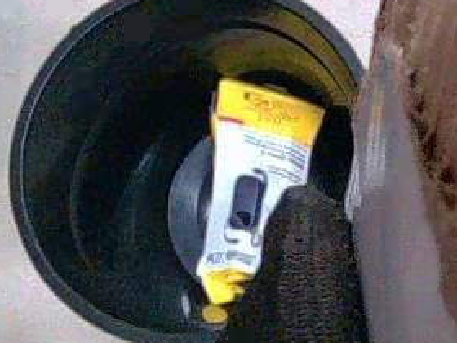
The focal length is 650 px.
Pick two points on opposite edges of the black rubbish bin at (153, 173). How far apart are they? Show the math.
True span: about 23.9 cm
Opposite edges: (52, 288), (302, 4)
Span in pixels = sqrt((302 - 52)^2 + (288 - 4)^2) = 378 px
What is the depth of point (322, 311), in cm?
6.5
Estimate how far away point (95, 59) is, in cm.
43.9
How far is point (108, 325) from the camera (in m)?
0.410
